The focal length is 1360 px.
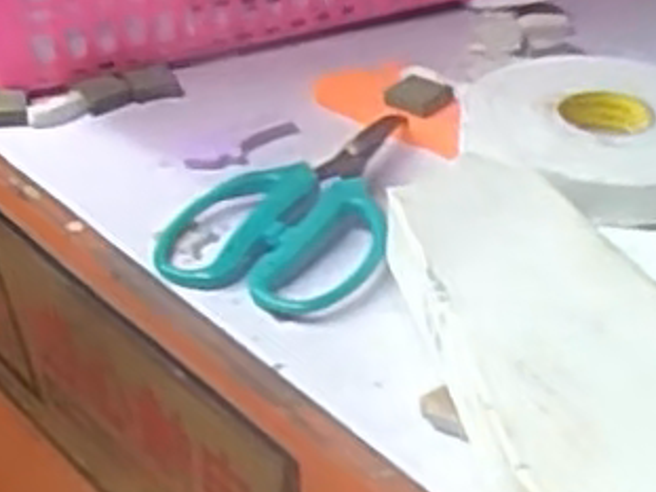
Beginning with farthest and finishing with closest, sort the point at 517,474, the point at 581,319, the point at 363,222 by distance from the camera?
the point at 363,222 > the point at 581,319 > the point at 517,474

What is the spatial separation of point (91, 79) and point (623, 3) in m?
0.32

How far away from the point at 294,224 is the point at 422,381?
0.11 metres

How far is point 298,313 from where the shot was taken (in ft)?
1.65

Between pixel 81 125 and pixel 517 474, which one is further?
pixel 81 125

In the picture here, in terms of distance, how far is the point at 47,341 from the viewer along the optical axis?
0.58m

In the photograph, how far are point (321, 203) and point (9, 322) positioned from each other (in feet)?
0.53

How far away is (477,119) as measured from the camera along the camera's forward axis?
1.927 feet

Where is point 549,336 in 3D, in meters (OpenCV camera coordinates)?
(0.071, 0.029, 0.438)

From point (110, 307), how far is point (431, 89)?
20.6cm

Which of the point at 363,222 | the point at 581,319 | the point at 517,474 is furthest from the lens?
the point at 363,222

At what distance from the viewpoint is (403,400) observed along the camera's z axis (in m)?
0.46

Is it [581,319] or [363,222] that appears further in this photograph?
[363,222]

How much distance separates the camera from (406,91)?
63.6 centimetres

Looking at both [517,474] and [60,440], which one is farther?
[60,440]

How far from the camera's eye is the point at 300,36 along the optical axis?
71.1 centimetres

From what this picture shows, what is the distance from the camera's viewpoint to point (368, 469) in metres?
0.42

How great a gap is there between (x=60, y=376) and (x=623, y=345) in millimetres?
257

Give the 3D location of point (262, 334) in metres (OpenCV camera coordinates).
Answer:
(-0.024, 0.032, 0.494)

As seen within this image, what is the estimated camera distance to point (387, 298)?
0.52 meters

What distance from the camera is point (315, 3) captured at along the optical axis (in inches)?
27.66

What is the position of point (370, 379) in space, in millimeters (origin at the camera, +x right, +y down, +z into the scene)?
(15, 46, 469)

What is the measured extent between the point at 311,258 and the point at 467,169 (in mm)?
75
